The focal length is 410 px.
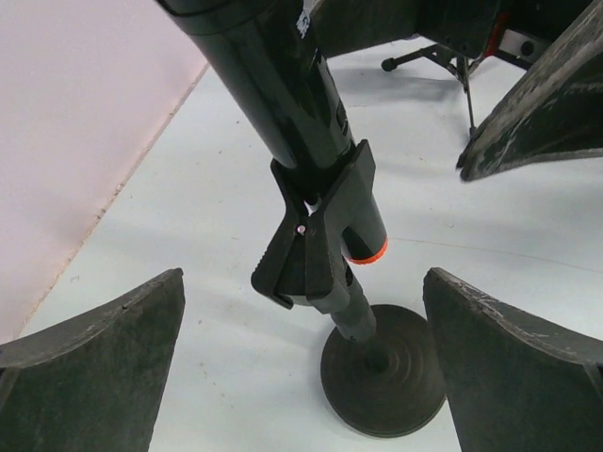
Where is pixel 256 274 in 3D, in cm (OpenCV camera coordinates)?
(-1.9, 2.1, 17.6)

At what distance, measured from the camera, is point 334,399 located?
339mm

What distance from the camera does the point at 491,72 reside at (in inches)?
19.51

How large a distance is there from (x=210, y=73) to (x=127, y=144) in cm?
19.1

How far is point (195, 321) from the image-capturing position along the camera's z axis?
44.0 centimetres

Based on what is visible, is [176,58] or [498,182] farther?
[176,58]

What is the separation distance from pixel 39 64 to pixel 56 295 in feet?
0.972

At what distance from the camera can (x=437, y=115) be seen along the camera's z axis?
1.597 ft

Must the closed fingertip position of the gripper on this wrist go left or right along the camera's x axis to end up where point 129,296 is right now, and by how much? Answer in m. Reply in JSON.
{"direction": "left", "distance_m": 0.049}

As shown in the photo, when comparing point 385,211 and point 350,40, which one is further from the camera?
point 385,211

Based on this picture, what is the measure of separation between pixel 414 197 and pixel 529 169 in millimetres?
118

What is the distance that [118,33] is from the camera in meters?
0.600

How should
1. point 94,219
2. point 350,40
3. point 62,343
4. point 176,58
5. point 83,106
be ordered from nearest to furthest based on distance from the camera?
point 62,343 < point 350,40 < point 83,106 < point 94,219 < point 176,58

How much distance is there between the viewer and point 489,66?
1.653 feet

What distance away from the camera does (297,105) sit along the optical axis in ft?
0.455

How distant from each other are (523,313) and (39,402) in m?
0.103

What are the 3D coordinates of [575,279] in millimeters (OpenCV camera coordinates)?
(233, 45, 338)

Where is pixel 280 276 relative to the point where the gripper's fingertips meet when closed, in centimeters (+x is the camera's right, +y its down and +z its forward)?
(-1.0, 0.2, 2.2)

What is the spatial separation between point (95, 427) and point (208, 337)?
0.348 meters

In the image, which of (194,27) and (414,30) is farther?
(414,30)

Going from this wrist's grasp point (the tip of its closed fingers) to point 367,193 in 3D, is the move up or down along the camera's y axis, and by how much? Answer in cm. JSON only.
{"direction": "up", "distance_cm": 3.5}

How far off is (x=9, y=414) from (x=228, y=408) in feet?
1.126

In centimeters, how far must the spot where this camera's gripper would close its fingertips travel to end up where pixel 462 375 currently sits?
6.2

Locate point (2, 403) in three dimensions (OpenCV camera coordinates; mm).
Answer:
(-45, 27, 61)

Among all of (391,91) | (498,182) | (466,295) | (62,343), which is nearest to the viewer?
(62,343)

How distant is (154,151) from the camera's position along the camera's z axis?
0.637 m

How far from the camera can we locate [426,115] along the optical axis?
0.493 m
